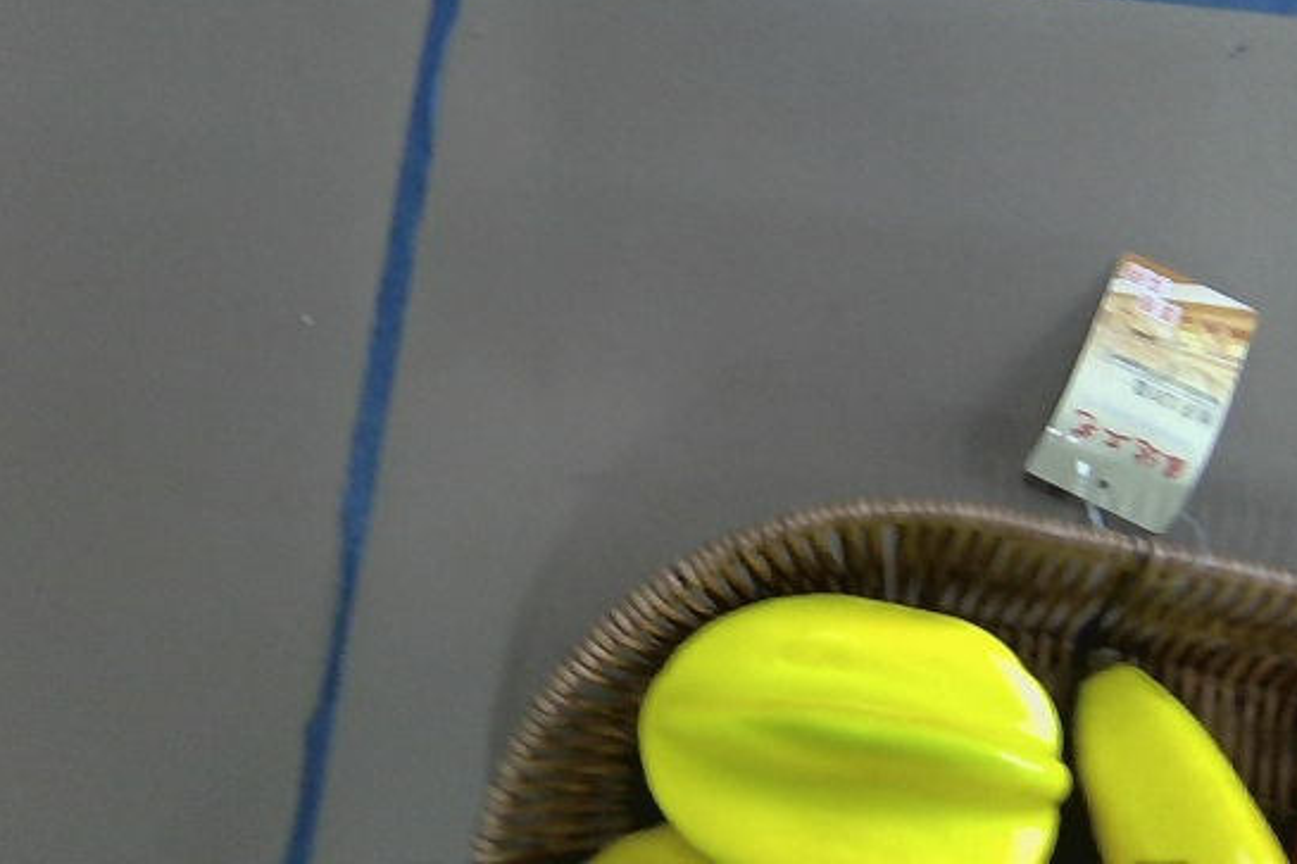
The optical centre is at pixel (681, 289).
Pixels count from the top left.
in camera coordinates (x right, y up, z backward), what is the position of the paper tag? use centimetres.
(12.9, -3.8, -31.2)
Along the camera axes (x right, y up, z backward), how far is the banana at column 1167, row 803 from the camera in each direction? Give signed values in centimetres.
(11.3, -12.0, -25.6)
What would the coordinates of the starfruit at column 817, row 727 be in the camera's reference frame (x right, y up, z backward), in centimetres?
(3.2, -10.2, -25.5)
